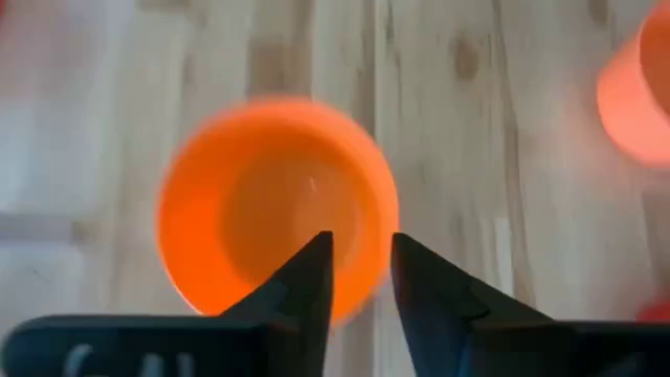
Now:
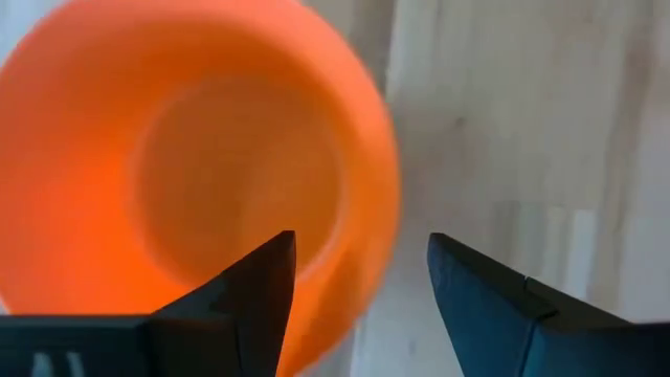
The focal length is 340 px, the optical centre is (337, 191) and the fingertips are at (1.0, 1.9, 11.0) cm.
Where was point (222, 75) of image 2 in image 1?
[279, 150]
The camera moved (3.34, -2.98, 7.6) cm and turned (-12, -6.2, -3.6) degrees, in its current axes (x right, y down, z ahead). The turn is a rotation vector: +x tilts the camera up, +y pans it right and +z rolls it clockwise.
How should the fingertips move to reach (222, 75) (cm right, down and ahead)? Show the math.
Same point in image 1: (279, 150)
Lens distortion: small
Without the rotation = (279, 150) rotated by (12, 6.2, 3.6) degrees = (320, 73)
Parallax in x = 320 - 222 = 98 px
Pixels from centre = 320 - 337 = -17 px
Depth = (focal length * move right - pixels from centre * move ahead) / parallax = (340 * 3.34 - (-17) * 7.6) / 98 = (1135.6 - (-129.2)) / 98 = 1264.8 / 98 = 12.9 cm
Right of the camera = (x - centre x) * depth / focal length = (222 - 337) * 12.9 / 340 = -4.4 cm
Down from the camera = (y - centre y) * depth / focal length = (75 - 191) * 12.9 / 340 = -4.4 cm
Offset = (right, down, depth) - fingertips = (-4.4, -4.4, 12.9) - (1.0, 1.9, 11.0) = (-5.4, -6.3, 1.9) cm
Would the fingertips close on that exact spot? no
